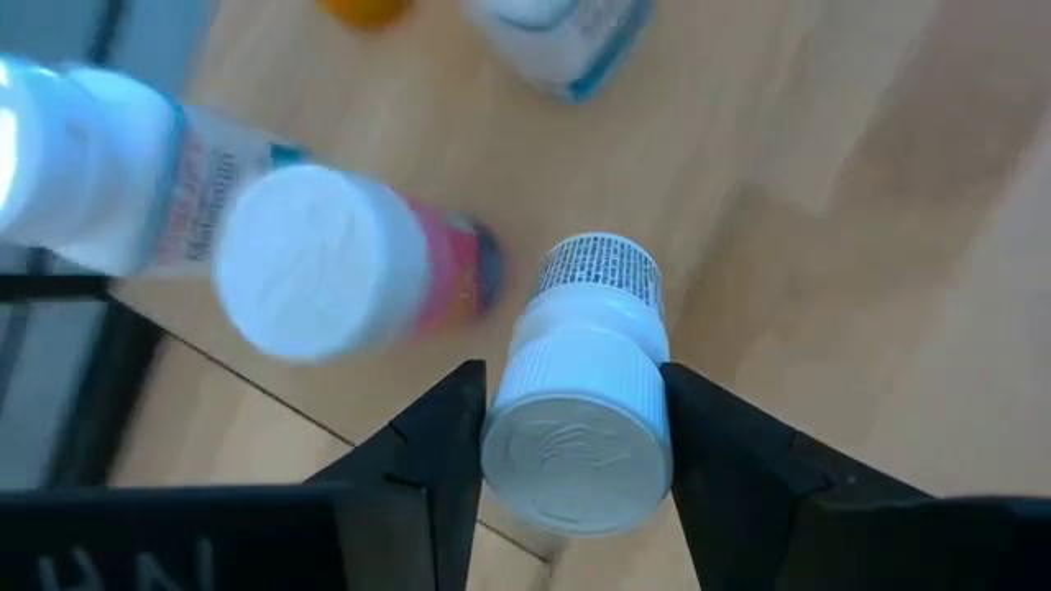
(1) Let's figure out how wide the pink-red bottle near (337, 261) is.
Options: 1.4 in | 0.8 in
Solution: 1.4 in
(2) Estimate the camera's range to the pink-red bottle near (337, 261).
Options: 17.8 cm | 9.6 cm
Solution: 9.6 cm
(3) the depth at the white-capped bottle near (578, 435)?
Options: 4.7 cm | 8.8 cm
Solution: 8.8 cm
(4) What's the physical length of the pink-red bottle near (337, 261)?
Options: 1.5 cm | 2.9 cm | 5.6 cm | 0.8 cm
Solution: 5.6 cm
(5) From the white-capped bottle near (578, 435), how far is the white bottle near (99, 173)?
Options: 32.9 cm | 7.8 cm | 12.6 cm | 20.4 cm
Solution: 12.6 cm
